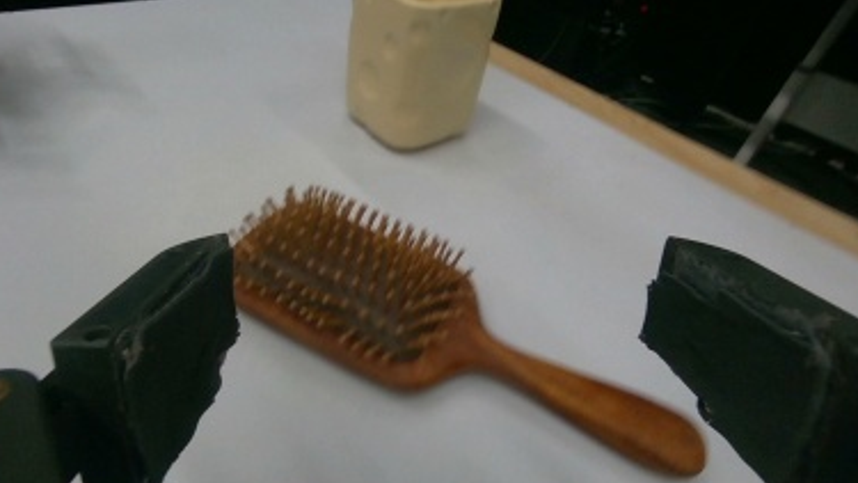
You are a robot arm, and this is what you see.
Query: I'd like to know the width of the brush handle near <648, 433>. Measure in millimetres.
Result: about 22 millimetres
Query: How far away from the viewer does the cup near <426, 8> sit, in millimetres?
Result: about 300 millimetres
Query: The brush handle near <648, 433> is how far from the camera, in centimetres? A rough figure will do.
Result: about 21 centimetres
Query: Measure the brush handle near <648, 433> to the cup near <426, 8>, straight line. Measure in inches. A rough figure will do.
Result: about 10 inches
